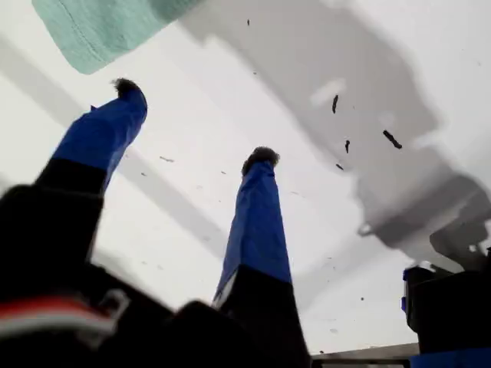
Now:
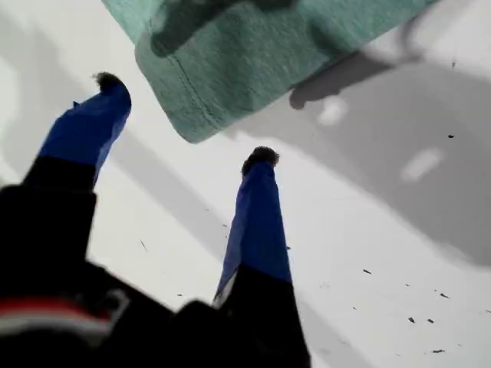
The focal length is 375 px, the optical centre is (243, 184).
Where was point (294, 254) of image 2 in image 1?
[182, 147]
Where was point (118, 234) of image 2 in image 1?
[38, 149]
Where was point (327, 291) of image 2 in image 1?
[208, 176]
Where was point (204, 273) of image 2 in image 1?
[116, 176]
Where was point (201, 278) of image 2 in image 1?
[115, 181]
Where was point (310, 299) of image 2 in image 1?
[198, 184]
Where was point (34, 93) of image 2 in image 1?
out of view
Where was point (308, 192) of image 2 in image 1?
[183, 94]
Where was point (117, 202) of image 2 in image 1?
[34, 118]
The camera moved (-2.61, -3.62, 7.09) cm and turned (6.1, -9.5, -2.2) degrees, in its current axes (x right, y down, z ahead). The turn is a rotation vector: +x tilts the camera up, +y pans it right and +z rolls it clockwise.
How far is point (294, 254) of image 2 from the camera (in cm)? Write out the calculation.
Match in image 1: (182, 147)
Lens distortion: small
Without the rotation = (182, 147) rotated by (-6.1, 9.5, 2.2) degrees = (246, 186)
Disparity in y = 186 − 254 = -68 px
Pixels from centre = 186 − 184 = 2 px
Depth = (focal length × move down − pixels from centre × move ahead) / disparity = (375 × (-3.62) − 2 × 7.09) / (-68) = (-1357.5 − 14.18) / (-68) = -1371.68 / (-68) = 20.2 cm
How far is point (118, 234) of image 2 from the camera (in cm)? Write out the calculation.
Match in image 1: (38, 149)
Lens distortion: small
Without the rotation = (38, 149) rotated by (-6.1, 9.5, 2.2) degrees = (114, 184)
Disparity in y = 184 − 234 = -50 px
Pixels from centre = 184 − 184 = 0 px
Depth = (focal length × move down − pixels from centre × move ahead) / disparity = (375 × (-3.62) − 0 × 7.09) / (-50) = (-1357.5 − 0) / (-50) = -1357.5 / (-50) = 27.1 cm
